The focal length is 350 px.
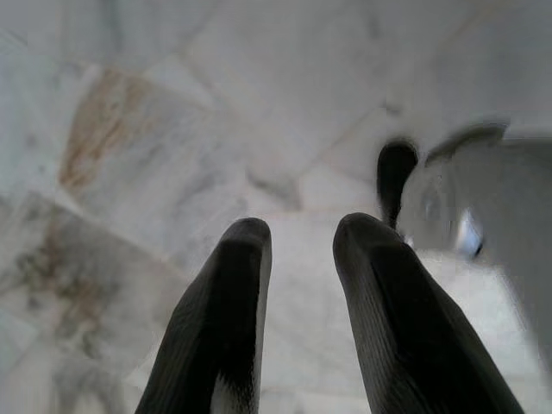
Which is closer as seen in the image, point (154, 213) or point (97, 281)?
point (154, 213)

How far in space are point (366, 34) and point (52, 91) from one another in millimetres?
677

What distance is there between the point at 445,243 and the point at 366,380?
18.0cm

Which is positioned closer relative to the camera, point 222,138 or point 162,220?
point 222,138

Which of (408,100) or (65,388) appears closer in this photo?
(408,100)

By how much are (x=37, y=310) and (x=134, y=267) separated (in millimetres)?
310

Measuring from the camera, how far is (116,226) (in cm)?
77.9

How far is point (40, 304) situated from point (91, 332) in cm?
14.8

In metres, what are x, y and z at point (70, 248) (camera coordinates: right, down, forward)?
(-0.491, 0.100, 0.823)

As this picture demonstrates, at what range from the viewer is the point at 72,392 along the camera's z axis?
898 millimetres

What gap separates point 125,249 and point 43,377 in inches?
17.78

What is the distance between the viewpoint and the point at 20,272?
2.824 feet

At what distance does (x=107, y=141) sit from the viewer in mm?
733

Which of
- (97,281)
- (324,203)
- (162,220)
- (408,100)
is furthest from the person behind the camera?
(97,281)

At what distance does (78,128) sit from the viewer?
2.475ft

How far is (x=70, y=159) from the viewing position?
2.547 feet

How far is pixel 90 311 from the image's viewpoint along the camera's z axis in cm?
84.2

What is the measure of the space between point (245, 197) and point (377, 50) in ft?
1.152

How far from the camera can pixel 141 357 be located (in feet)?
2.755

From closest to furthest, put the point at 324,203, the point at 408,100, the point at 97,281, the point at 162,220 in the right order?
the point at 408,100, the point at 324,203, the point at 162,220, the point at 97,281

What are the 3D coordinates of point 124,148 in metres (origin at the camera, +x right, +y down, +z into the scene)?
(-0.317, -0.119, 0.722)

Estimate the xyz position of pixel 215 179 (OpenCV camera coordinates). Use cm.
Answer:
(-12.3, -5.2, 68.7)

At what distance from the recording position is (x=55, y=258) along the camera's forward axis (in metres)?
0.836
